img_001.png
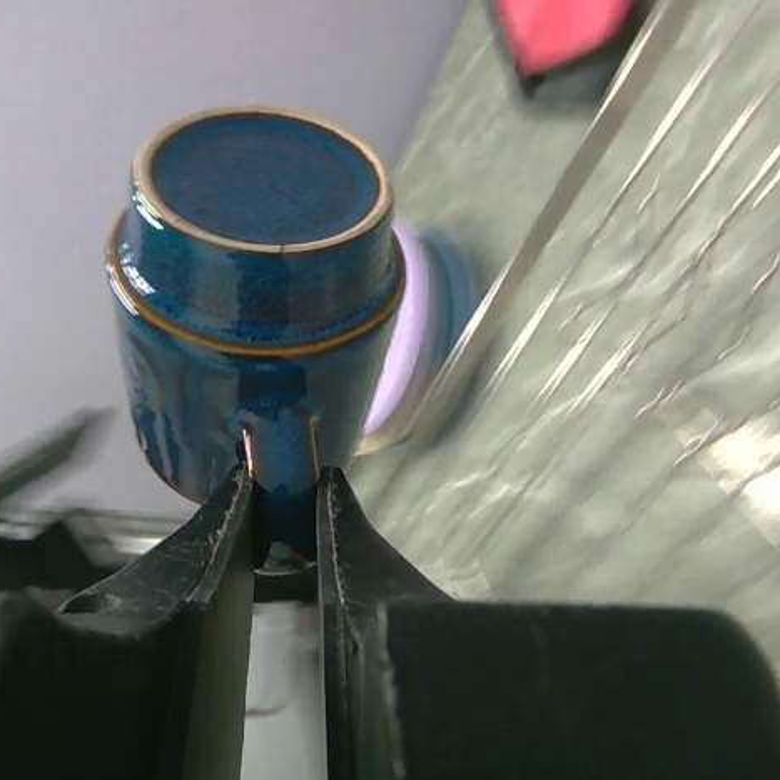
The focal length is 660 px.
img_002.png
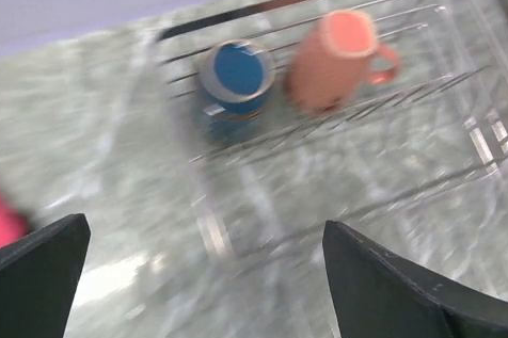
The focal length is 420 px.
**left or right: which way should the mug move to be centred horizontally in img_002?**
left

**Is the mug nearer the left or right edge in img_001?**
left

